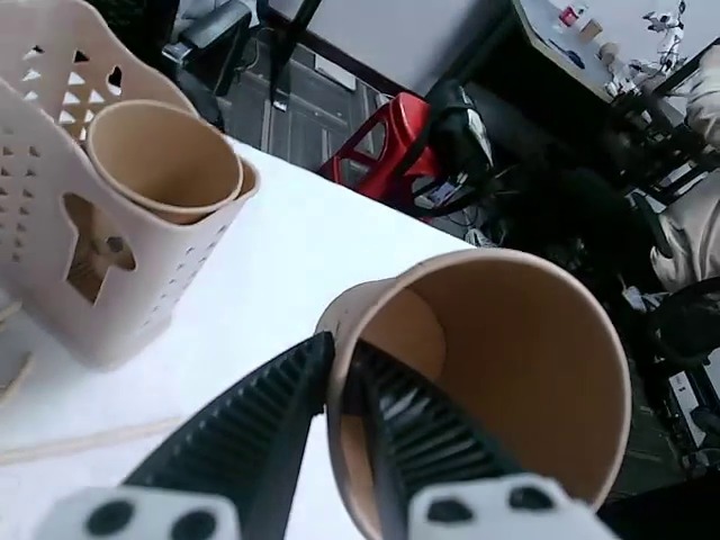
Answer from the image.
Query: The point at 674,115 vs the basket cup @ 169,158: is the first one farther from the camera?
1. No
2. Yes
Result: 2
